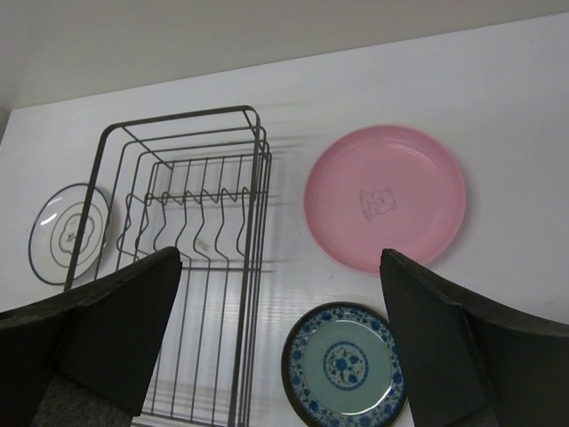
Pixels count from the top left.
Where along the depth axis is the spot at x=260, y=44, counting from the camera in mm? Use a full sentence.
Seen from the camera, the spot at x=260, y=44 lies at a depth of 546 millimeters.
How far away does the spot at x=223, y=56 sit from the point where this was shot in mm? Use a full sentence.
The spot at x=223, y=56 has a depth from the camera of 578 millimeters.
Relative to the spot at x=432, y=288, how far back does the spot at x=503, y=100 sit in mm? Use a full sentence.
Measured from the camera, the spot at x=503, y=100 sits behind the spot at x=432, y=288 by 352 millimeters.
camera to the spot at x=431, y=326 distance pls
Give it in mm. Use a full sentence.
From where the picture was taken, the spot at x=431, y=326 is about 95 millimeters away.
